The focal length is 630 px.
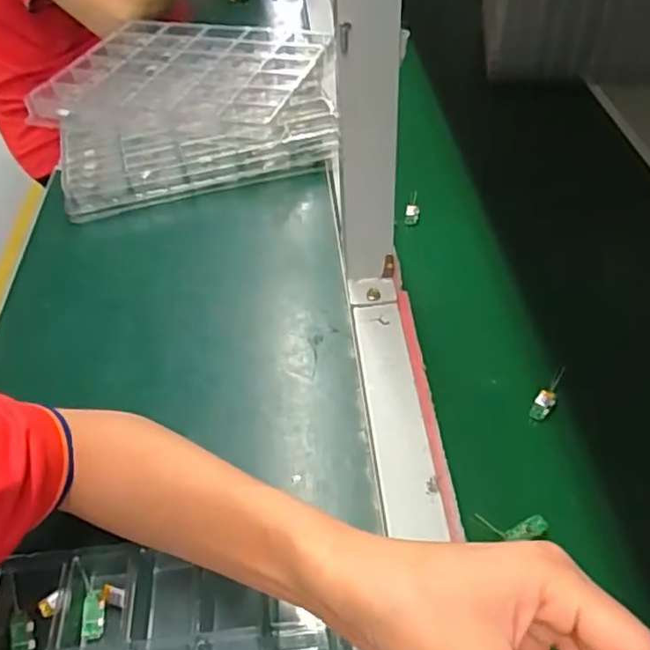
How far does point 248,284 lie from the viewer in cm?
56.7

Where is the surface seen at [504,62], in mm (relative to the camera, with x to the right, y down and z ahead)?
(232, -333, 826)

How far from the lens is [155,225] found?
0.633 meters

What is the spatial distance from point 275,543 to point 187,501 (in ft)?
0.213

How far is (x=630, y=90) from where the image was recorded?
2.603 feet

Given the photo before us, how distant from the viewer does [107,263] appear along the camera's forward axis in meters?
0.599

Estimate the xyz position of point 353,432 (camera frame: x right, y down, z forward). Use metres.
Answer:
(0.021, 0.077, 0.437)

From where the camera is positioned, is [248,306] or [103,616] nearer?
[103,616]

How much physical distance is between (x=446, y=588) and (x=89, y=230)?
0.535 meters

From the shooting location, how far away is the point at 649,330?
2.601ft

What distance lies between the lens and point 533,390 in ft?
1.536

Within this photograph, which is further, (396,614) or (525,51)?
(525,51)

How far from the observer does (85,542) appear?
14.57 inches

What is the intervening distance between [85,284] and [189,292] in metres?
0.103

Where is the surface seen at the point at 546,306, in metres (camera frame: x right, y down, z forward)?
(0.293, -0.021, 0.824)

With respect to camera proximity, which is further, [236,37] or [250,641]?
[236,37]

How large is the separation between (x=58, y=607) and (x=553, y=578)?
0.951ft

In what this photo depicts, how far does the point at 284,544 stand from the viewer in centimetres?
25.3

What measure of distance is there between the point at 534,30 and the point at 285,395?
0.591m

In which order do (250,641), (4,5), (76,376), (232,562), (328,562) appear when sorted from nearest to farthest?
(328,562) → (232,562) → (250,641) → (76,376) → (4,5)

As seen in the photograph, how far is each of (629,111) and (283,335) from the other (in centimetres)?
55.4

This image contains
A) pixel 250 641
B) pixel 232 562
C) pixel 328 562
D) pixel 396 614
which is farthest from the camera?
pixel 250 641

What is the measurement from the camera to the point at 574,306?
81.1 cm
